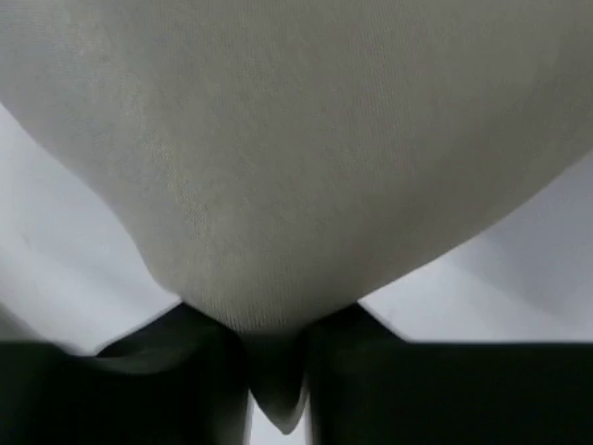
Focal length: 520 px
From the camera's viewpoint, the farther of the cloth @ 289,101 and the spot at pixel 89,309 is the spot at pixel 89,309.
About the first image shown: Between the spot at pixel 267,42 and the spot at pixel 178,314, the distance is 6.0 cm.
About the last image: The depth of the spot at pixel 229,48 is 11.2 cm.
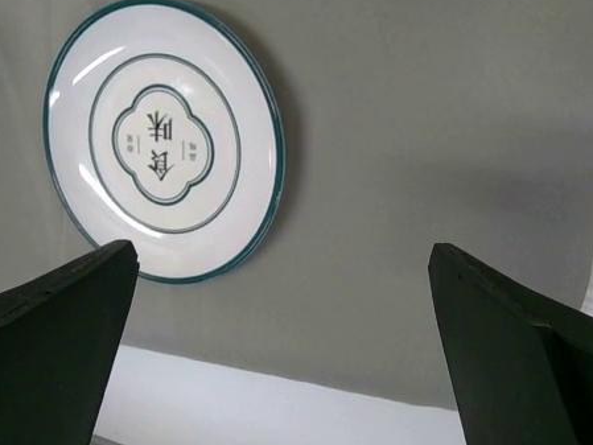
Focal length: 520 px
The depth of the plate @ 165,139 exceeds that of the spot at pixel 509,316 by 24.2 cm.
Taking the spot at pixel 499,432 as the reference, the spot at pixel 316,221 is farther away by 21.4 cm.
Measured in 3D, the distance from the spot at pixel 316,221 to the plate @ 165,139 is 11.3 cm.
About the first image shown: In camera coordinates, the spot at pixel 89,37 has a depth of 11.9 cm.
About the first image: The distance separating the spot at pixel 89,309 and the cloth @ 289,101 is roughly 34.2 cm.
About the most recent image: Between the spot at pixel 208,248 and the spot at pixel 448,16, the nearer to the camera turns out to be the spot at pixel 448,16.
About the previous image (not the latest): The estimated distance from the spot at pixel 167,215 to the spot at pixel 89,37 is 4.8 cm.
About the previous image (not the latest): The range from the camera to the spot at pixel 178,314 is 9.3 cm.
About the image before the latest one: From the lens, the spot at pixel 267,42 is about 11.1 cm away.
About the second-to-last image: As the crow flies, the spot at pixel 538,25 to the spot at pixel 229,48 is 8.3 cm.
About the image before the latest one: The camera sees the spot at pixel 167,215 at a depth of 11.2 cm.
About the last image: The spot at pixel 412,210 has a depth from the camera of 29.2 cm.
